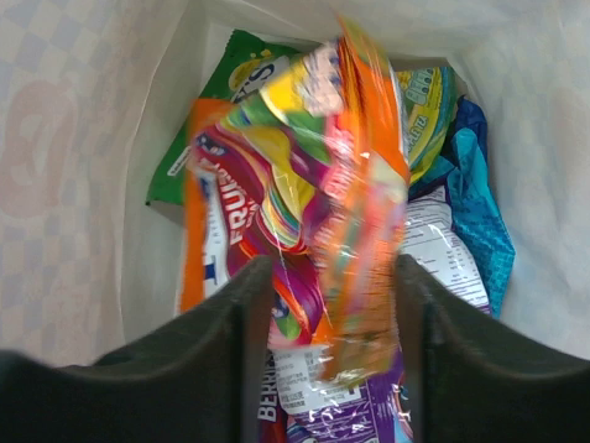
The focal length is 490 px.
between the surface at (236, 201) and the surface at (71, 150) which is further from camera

The surface at (71, 150).

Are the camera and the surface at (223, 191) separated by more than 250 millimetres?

No.

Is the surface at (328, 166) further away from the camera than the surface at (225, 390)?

Yes.

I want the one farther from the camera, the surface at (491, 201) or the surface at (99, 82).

The surface at (491, 201).

